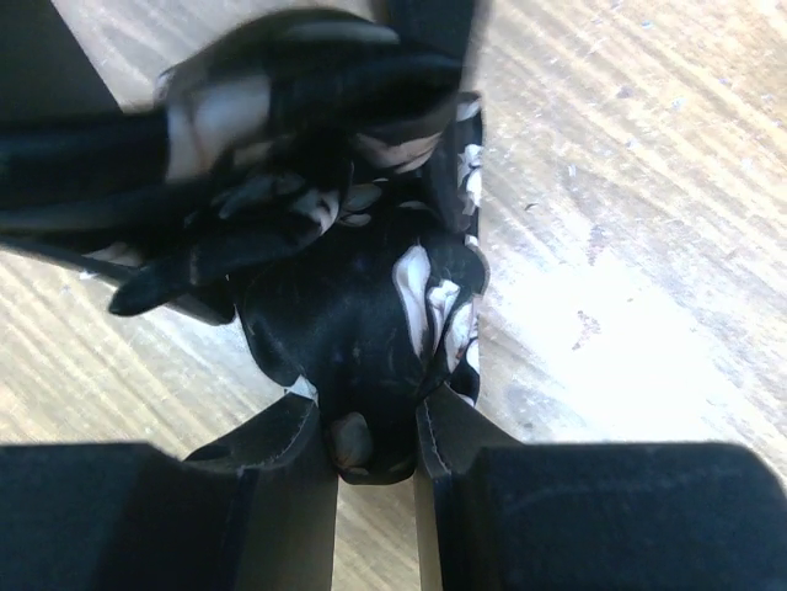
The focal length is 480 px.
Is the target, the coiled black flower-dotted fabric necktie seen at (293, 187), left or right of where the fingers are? left
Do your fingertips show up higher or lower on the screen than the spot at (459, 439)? higher
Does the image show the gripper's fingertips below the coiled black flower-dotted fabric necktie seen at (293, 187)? yes
